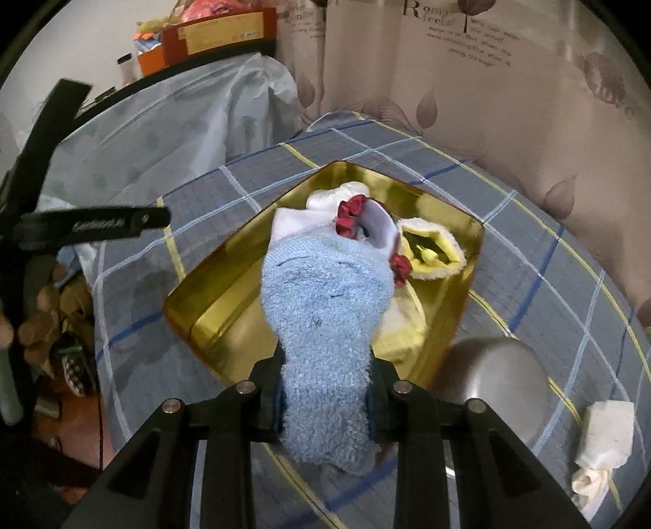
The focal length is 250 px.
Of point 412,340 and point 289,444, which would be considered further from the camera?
point 412,340

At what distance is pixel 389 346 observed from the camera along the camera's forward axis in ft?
0.508

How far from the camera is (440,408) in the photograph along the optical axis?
2.73 inches

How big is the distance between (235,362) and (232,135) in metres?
0.718

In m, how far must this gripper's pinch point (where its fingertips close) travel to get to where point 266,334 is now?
0.080

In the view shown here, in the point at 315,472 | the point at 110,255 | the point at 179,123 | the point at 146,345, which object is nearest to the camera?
the point at 315,472

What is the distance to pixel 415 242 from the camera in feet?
0.659

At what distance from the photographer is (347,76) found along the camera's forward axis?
396 mm

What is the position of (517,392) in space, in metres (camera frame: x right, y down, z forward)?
(0.132, 0.079, 0.120)

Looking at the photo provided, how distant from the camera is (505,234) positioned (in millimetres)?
259

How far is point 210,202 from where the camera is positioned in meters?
0.292

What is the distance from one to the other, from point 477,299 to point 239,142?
77.1 centimetres

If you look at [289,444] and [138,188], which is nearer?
[289,444]

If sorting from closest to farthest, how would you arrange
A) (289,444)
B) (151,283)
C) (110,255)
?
1. (289,444)
2. (151,283)
3. (110,255)

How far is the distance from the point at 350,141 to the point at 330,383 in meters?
0.411

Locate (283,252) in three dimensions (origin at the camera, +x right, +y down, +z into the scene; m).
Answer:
(-0.019, -0.012, 0.117)

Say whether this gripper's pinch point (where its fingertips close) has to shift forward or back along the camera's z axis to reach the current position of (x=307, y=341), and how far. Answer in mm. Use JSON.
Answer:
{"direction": "back", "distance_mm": 36}

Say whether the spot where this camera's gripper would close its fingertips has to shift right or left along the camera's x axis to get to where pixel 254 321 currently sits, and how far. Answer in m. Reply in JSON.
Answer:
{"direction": "left", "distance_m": 0.059}

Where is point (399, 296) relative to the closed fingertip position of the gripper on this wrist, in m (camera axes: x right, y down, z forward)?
(0.052, -0.022, 0.044)

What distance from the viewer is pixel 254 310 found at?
0.668ft

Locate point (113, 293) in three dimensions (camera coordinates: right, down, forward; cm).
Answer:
(-23.6, 1.9, 20.5)

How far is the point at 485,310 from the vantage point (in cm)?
20.3

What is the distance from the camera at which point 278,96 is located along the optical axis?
2.059 feet

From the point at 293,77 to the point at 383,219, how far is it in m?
0.740

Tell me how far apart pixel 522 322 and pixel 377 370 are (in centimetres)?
20.8

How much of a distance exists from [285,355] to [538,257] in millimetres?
331

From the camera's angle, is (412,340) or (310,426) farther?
(412,340)
